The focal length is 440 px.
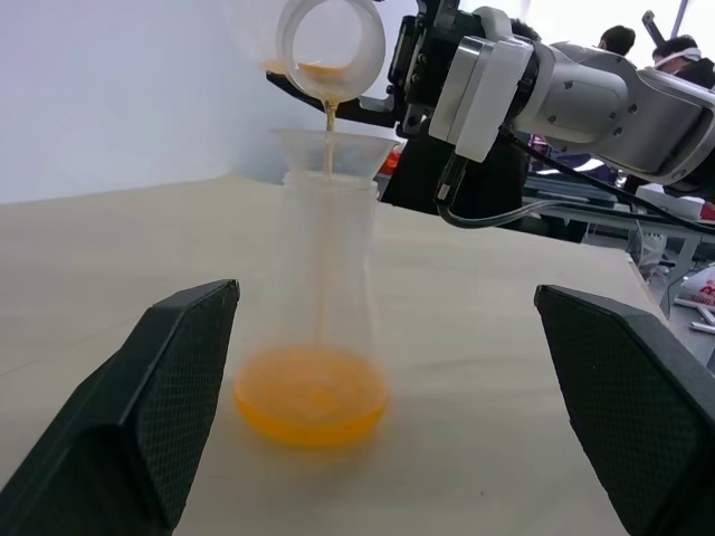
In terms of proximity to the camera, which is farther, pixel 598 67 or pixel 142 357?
pixel 598 67

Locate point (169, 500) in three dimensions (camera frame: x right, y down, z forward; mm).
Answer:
(-28, 35, 65)

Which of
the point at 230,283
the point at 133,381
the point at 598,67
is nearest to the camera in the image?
the point at 133,381

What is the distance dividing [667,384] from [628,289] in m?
0.57

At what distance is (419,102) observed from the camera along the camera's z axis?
219 millimetres

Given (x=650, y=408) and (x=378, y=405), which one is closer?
(x=650, y=408)

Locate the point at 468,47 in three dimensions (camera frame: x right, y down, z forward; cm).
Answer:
(4.7, -9.3, 18.3)

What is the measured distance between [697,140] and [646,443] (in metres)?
0.24

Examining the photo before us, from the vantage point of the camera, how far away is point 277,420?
0.23 m

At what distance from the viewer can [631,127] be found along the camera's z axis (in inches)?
9.28

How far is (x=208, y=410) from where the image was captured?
0.08 m

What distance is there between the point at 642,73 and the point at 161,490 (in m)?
0.28

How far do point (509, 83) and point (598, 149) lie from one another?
0.311ft

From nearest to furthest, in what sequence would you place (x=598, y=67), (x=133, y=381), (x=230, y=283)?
(x=133, y=381), (x=230, y=283), (x=598, y=67)

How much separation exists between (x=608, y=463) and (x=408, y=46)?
19.8 cm

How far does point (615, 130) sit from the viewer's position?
0.772ft

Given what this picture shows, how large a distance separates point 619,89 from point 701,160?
0.07 m

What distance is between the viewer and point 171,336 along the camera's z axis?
2.68 inches

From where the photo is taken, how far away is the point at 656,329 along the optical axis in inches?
2.79

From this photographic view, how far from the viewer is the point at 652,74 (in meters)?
0.23

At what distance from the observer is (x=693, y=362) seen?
64mm

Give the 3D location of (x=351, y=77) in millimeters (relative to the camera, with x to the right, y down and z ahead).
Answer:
(-2, -79, 182)

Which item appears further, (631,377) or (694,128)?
(694,128)
